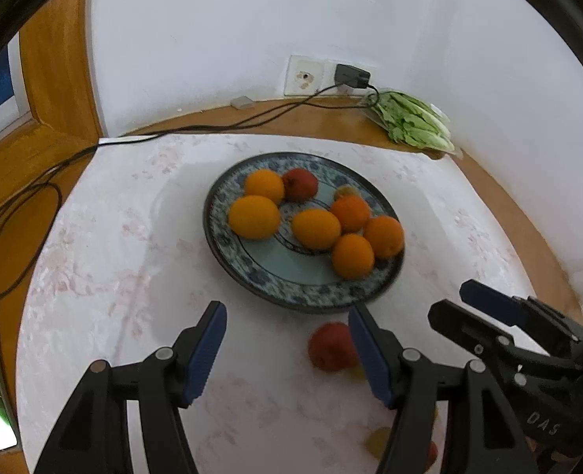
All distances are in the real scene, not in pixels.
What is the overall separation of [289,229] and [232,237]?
48mm

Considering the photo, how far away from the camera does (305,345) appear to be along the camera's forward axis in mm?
148

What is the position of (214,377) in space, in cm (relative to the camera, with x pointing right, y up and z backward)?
(-4.7, -8.6, -12.4)

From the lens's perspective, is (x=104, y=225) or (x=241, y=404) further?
(x=104, y=225)

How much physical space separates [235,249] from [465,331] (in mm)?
159

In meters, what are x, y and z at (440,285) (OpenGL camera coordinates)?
(0.147, -0.047, -0.201)

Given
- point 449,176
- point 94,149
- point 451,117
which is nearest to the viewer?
point 94,149

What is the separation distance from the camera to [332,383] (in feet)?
0.441

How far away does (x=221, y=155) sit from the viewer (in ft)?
0.866

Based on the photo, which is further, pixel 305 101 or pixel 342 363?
pixel 305 101

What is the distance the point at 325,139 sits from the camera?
0.334 m

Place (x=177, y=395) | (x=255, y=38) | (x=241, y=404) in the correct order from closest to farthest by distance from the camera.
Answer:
(x=177, y=395) < (x=241, y=404) < (x=255, y=38)

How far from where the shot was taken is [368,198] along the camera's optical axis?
0.777 ft

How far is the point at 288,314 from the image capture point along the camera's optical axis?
0.526 feet

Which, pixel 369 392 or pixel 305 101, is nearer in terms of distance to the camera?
pixel 369 392

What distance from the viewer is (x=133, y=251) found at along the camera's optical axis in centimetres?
16.3

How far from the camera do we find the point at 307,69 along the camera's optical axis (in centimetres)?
38.5

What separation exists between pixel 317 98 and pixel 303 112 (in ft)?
0.318

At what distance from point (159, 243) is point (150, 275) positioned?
30 millimetres

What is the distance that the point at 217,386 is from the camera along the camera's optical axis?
0.395 ft

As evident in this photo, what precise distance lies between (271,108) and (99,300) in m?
0.377

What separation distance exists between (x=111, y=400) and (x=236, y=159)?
0.260 m

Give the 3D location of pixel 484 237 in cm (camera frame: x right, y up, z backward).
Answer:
(27.1, 0.2, -25.8)
